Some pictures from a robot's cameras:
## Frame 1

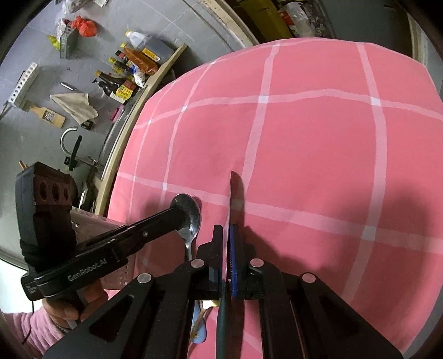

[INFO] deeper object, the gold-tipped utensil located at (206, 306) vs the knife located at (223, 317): the gold-tipped utensil
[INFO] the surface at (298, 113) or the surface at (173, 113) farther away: the surface at (173, 113)
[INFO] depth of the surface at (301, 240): 0.092 m
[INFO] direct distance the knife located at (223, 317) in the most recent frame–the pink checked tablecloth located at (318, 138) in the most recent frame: 0.139 m
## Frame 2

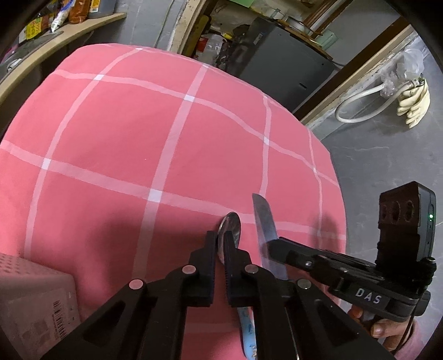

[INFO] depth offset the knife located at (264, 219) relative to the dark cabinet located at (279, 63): -0.572 m
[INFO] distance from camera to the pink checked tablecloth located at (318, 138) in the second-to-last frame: 0.101 m
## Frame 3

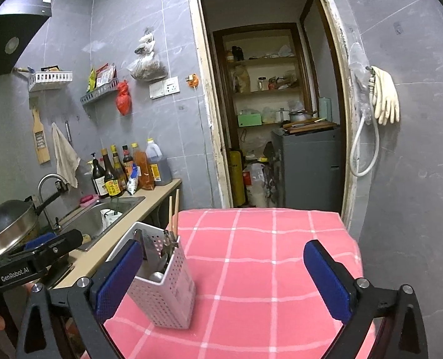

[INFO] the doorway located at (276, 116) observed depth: 1.987 m
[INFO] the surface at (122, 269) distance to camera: 0.080 m
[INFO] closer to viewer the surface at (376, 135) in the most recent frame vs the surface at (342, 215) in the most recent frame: the surface at (376, 135) in the most recent frame
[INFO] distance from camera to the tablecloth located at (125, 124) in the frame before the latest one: 0.119 m
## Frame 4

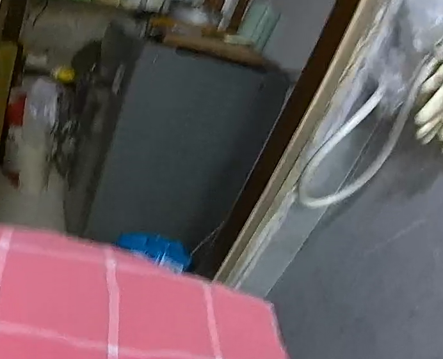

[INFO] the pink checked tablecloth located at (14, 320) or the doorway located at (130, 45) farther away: the doorway
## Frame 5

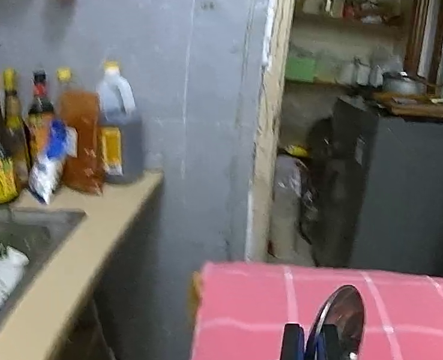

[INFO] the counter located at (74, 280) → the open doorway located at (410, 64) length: 1.947 m
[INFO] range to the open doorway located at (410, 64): 1.772 m
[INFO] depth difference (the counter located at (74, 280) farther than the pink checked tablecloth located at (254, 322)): 0.098 m
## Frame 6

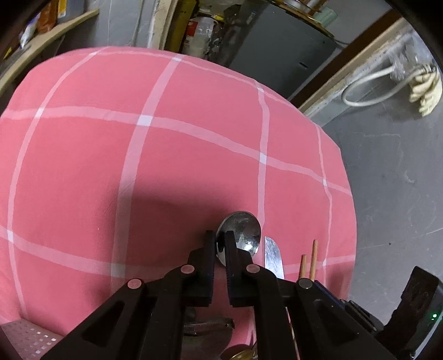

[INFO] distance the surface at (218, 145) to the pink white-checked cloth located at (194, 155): 0.022 m
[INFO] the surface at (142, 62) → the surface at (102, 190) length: 0.126 m
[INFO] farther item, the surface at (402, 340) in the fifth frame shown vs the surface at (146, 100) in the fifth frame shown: the surface at (146, 100) in the fifth frame shown
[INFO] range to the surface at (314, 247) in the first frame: 0.086 m
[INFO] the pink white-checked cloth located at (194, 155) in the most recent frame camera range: 0.115 m
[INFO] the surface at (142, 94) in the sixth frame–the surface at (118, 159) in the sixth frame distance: 0.056 m
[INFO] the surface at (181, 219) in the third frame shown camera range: 0.571 m
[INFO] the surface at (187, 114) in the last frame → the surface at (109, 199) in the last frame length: 0.081 m
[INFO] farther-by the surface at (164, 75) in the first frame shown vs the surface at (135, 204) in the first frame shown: 0.277 m
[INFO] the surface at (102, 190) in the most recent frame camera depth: 0.085 m
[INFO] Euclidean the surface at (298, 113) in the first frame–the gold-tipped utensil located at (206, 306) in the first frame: 0.173 m
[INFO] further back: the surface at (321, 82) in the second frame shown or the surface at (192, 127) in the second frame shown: the surface at (321, 82) in the second frame shown
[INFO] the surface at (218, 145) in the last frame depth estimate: 0.126 m
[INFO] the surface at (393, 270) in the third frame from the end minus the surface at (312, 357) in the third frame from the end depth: -0.116 m
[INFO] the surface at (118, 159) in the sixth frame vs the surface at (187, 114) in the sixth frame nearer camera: the surface at (118, 159) in the sixth frame
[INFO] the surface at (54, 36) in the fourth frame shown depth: 1.757 m
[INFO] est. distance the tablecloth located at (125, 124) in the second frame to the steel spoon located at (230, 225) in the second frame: 0.123 m
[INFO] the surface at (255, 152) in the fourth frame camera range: 1.300 m
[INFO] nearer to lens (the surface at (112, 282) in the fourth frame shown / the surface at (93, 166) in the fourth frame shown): the surface at (112, 282) in the fourth frame shown
